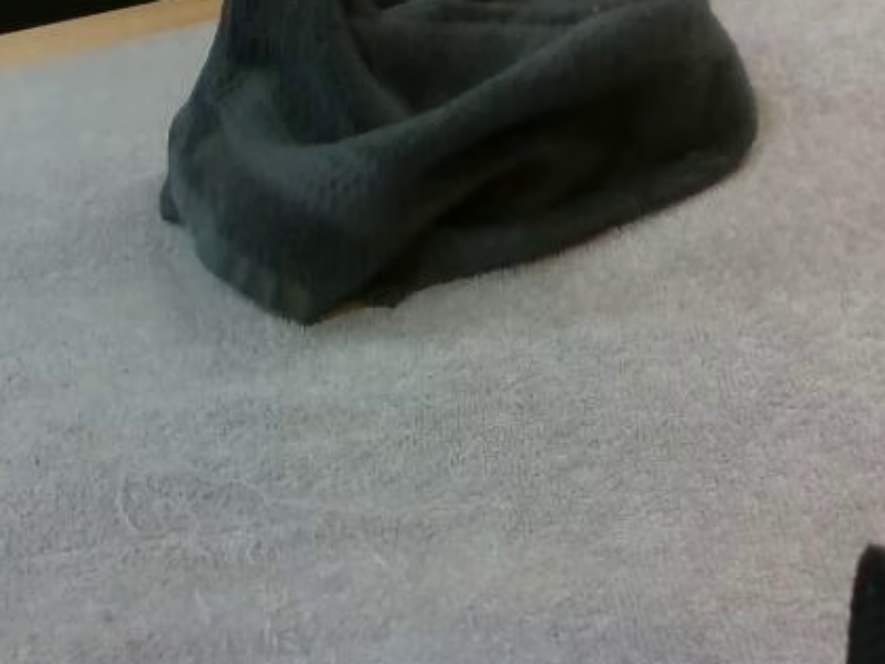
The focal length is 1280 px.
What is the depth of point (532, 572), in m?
0.388
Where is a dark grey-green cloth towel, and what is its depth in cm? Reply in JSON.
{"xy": [443, 110], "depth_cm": 46.7}
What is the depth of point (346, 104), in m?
0.547
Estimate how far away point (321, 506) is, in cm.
43.1
